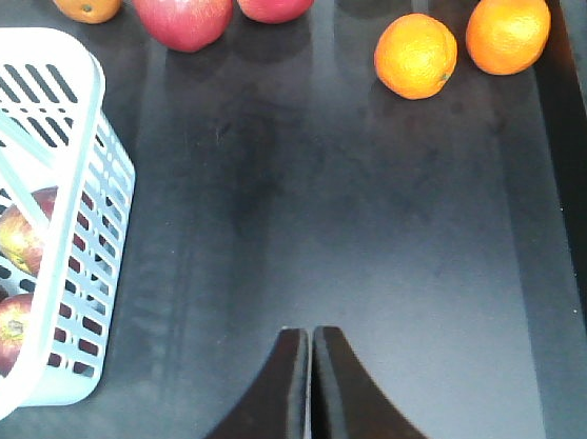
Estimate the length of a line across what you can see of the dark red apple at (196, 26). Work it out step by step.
Actual span ≈ 7.7 cm
Edge pixels: (144, 26), (227, 26)
Span in pixels = 227 − 144 = 83 px
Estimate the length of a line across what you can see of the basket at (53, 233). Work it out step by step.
Actual span ≈ 26.3 cm
Edge pixels: (53, 30), (53, 404)
Span in pixels = 404 − 30 = 374 px
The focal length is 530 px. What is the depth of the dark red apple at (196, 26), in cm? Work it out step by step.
Distance = focal length × actual span ÷ span in pixels = 530 × 7.7 ÷ 83 = 49.2 cm
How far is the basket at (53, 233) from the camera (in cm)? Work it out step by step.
Distance = focal length × actual span ÷ span in pixels = 530 × 26.3 ÷ 374 = 37.3 cm
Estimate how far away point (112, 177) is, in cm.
42.5
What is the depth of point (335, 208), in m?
0.471
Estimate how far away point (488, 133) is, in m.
0.490
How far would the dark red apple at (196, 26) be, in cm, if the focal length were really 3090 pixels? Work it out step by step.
Distance = focal length × actual span ÷ span in pixels = 3090 × 7.7 ÷ 83 = 286.7 cm
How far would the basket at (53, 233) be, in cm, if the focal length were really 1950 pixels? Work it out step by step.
Distance = focal length × actual span ÷ span in pixels = 1950 × 26.3 ÷ 374 = 137.1 cm
